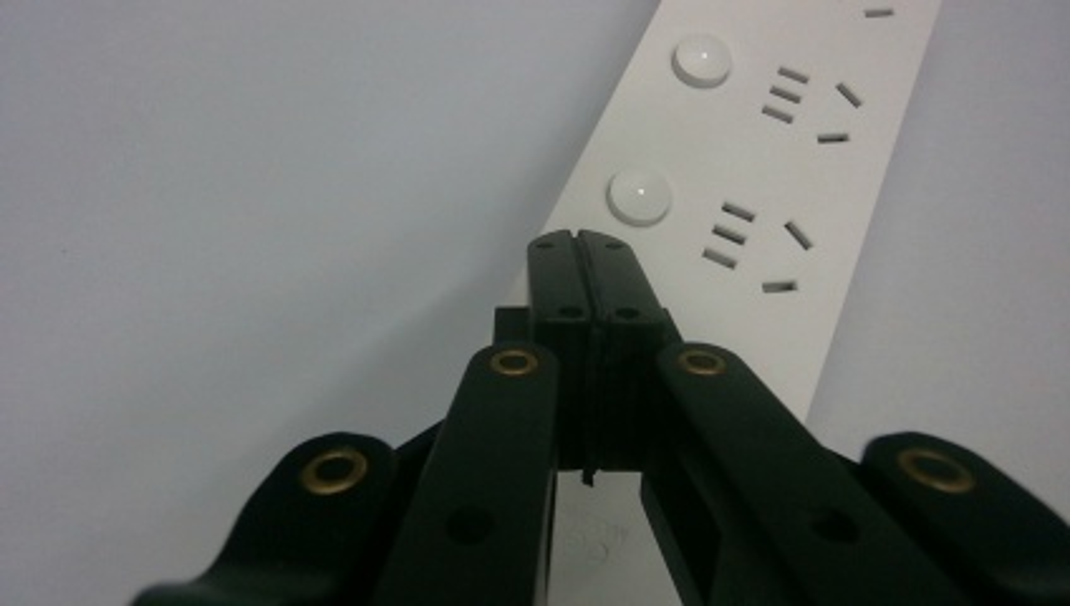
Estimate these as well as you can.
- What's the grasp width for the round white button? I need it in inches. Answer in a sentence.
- The physical width of the round white button comes out to 0.6 in.
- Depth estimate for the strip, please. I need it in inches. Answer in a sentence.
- The strip lies at roughly 5.1 in from the camera.
